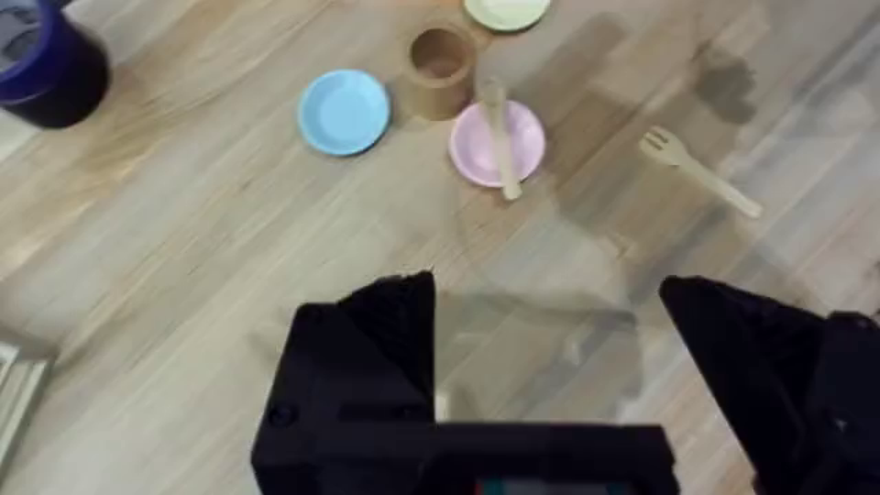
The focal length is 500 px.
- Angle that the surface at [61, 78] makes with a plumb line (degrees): 3 degrees
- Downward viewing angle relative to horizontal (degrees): 78 degrees
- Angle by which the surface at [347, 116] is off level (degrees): 1 degree
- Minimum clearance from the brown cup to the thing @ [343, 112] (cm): 1.3 cm
